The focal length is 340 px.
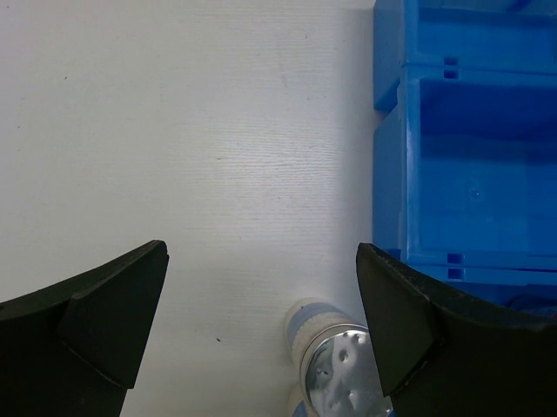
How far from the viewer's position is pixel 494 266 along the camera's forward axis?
0.790ft

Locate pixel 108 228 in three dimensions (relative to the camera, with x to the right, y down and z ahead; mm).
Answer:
(-166, 17, 345)

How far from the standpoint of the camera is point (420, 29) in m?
0.38

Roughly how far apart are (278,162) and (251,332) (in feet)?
0.57

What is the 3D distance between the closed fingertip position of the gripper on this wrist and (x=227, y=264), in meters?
0.20

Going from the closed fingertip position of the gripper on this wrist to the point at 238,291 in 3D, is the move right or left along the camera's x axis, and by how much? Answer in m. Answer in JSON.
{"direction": "left", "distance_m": 0.028}

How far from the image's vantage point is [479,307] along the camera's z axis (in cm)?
7.7

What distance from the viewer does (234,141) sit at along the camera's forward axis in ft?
1.18

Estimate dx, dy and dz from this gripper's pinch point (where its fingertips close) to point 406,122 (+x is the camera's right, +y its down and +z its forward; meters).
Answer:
(0.106, -0.083, 0.105)

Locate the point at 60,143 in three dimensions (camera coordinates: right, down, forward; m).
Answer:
(-0.221, -0.071, 0.354)

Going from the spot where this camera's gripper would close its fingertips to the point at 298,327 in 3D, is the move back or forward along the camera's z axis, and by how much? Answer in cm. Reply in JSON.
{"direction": "forward", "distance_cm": 11.2}

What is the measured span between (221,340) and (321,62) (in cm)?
31.2

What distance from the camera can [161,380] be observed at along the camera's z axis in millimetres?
329

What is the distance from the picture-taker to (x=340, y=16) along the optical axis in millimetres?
382

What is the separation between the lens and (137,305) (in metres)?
0.12

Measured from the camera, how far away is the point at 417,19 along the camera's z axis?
26.7cm

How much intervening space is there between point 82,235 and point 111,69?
18.1 cm

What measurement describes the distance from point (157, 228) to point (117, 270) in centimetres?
24.8

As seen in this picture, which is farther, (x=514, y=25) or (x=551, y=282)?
(x=514, y=25)

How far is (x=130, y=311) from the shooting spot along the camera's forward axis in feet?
0.38

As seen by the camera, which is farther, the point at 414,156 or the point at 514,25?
the point at 514,25

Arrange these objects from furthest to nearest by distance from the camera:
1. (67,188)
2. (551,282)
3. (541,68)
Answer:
(67,188)
(541,68)
(551,282)

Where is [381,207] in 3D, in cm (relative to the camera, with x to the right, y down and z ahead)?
(10.3, -0.4, 32.2)

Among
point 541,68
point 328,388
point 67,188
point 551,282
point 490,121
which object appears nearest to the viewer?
point 328,388

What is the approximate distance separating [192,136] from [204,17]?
0.452ft

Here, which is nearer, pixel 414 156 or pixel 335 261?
pixel 414 156

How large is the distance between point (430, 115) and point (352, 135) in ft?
0.26
